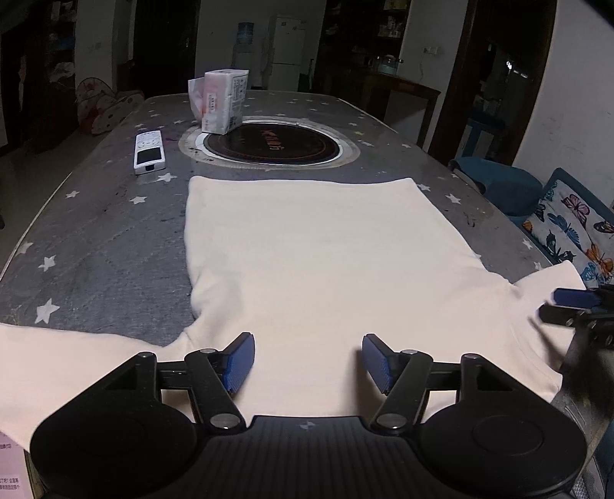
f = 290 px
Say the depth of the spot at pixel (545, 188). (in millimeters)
1184 mm
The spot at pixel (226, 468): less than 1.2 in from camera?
no
